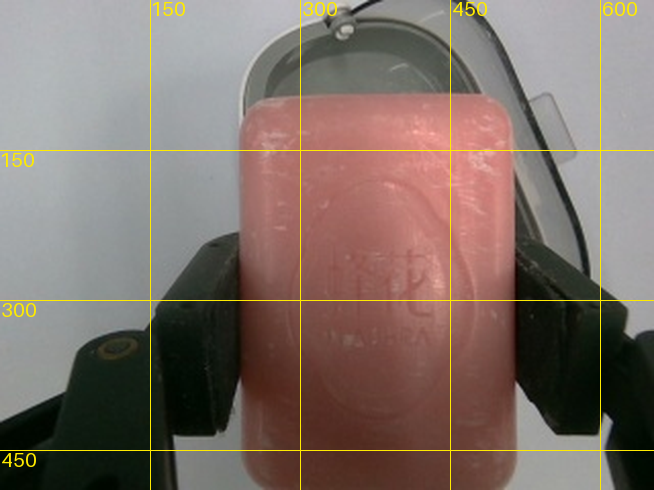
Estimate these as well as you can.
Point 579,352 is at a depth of 7.1 centimetres.
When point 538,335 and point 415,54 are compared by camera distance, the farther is point 415,54.
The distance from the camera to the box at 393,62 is 16.6 centimetres.
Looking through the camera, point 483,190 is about 8.3 centimetres away.
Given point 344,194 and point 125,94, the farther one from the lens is point 125,94.
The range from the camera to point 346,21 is 14.1 centimetres.
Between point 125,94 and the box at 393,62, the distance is 11.3 centimetres.
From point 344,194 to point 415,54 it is 9.9 centimetres.
